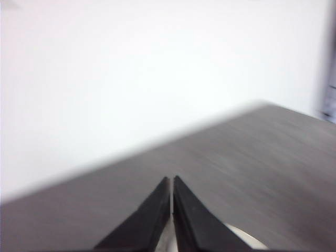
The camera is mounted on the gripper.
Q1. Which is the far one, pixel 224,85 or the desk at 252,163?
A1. pixel 224,85

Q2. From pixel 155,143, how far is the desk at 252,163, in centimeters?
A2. 34.9cm

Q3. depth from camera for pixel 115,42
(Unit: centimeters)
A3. 66.8cm

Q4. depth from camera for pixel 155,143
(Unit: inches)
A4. 35.3in

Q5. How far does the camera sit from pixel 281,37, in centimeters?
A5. 105.8cm

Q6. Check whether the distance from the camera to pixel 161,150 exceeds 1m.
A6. no

